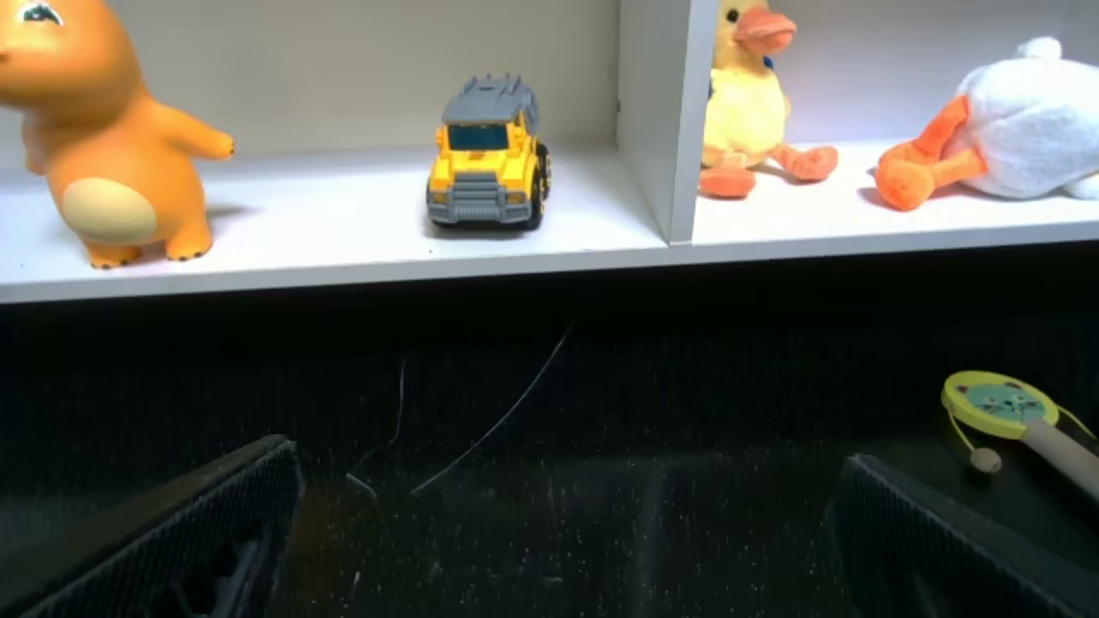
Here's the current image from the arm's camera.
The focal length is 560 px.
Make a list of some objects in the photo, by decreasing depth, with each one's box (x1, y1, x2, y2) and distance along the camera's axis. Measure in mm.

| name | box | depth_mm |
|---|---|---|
| yellow duck plush toy | [699, 0, 838, 199] | 360 |
| white shelf | [0, 144, 666, 304] | 342 |
| white shelf | [692, 142, 1099, 261] | 326 |
| white plush toy | [876, 38, 1099, 209] | 295 |
| yellow toy truck | [426, 76, 551, 230] | 287 |
| orange dinosaur figurine | [0, 0, 234, 270] | 276 |

